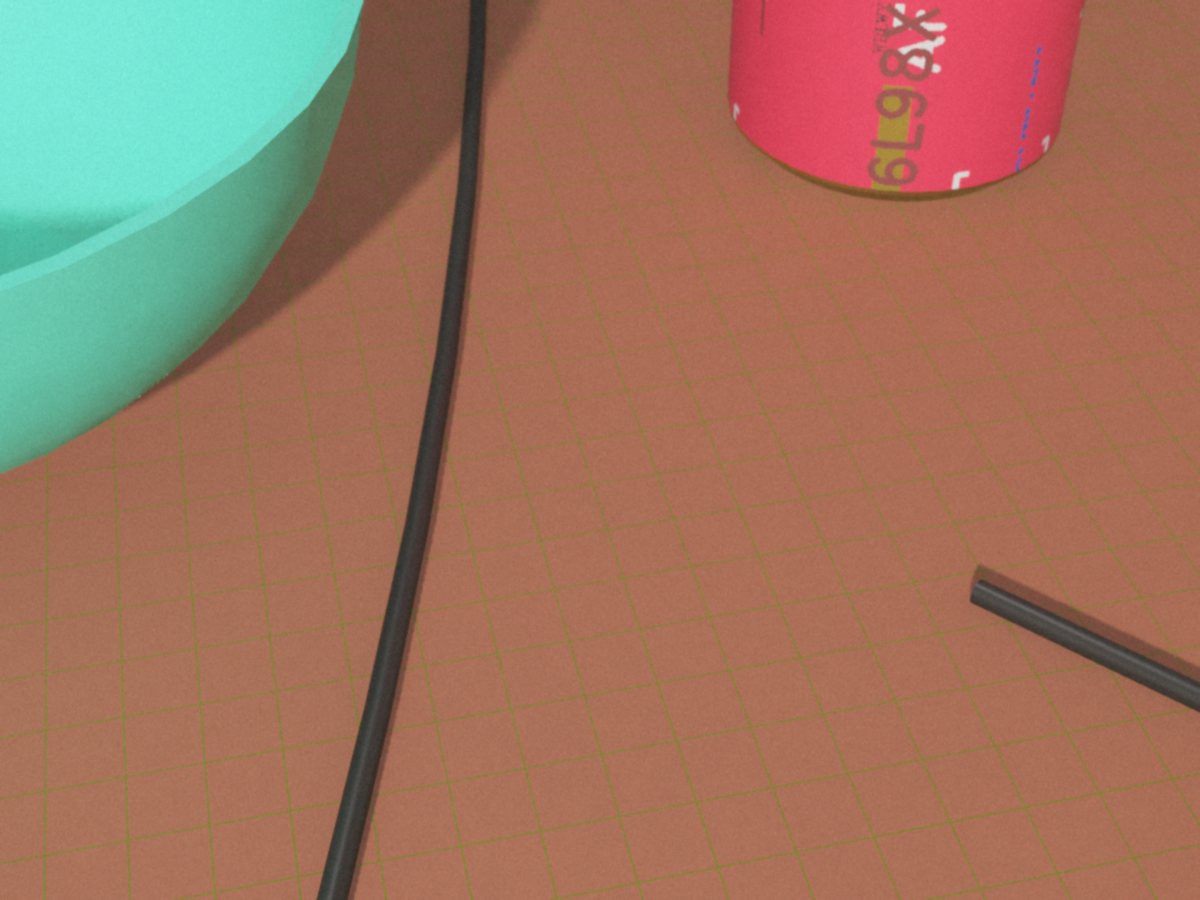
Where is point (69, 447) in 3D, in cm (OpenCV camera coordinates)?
(-8.5, 0.0, 28.6)

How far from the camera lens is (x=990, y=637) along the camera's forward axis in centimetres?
25.5

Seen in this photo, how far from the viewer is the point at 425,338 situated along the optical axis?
30.6 cm

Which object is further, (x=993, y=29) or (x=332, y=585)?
(x=993, y=29)

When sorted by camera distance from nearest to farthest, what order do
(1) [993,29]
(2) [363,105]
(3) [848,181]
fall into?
(1) [993,29] → (3) [848,181] → (2) [363,105]

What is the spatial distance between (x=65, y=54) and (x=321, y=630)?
5.64 inches

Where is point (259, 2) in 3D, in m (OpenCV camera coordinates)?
(-0.060, -0.079, 0.313)

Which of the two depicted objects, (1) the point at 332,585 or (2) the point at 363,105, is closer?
(1) the point at 332,585

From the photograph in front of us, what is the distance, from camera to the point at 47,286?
0.216 metres

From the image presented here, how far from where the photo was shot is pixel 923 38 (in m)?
0.309

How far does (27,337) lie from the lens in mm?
221

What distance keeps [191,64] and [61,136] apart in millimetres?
31

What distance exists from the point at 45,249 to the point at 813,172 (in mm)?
141

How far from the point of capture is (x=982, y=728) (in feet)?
0.796

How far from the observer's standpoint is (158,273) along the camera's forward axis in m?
0.230

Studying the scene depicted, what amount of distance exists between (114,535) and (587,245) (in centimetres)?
10.4

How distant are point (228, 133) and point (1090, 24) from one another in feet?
0.626

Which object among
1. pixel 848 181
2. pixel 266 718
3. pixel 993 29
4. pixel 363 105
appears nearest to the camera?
pixel 266 718

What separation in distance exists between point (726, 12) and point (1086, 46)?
0.078m

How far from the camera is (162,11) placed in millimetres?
329

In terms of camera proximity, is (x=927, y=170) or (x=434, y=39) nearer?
(x=927, y=170)

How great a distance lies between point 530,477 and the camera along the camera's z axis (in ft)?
0.919

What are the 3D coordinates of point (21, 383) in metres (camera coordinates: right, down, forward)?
(-0.074, -0.008, 0.227)
